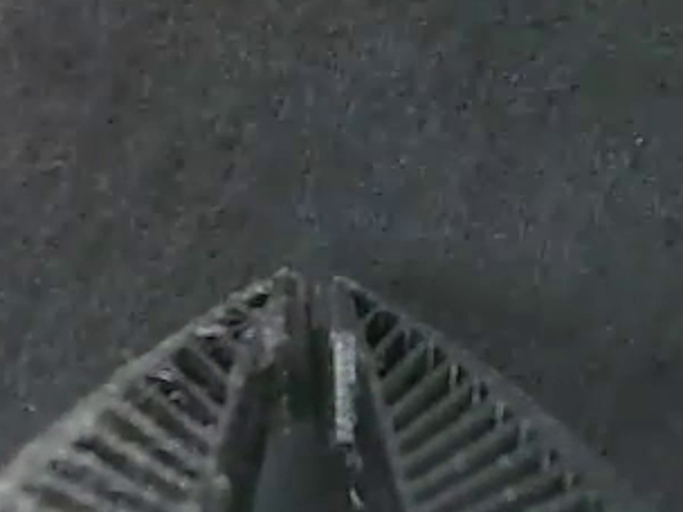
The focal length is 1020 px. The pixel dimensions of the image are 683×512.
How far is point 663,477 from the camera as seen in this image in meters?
0.15

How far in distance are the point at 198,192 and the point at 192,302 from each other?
1.5 centimetres

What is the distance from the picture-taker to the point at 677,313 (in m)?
0.15

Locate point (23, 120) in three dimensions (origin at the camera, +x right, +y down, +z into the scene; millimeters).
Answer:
(-42, -18, 138)

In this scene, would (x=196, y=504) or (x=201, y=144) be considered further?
(x=201, y=144)

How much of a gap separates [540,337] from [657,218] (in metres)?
0.03

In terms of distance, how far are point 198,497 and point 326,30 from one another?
73 millimetres

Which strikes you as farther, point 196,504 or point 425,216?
point 425,216

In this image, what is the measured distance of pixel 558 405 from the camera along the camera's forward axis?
0.480ft

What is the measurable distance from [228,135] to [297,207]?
0.045ft

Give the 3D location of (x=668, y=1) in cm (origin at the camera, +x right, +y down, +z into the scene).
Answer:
(4.9, -3.8, 14.9)

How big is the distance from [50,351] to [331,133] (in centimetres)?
4.7

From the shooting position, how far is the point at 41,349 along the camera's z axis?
138 mm

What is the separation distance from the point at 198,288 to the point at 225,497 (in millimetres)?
47

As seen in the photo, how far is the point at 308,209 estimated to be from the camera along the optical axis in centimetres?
14.2

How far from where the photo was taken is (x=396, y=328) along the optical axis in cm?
11.7

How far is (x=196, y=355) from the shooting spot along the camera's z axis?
4.43 inches

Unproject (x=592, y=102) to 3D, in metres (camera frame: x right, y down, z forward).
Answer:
(0.037, -0.023, 0.147)

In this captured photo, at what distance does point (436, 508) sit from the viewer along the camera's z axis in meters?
0.09

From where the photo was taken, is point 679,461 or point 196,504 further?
point 679,461

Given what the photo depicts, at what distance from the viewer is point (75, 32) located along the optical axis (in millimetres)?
138
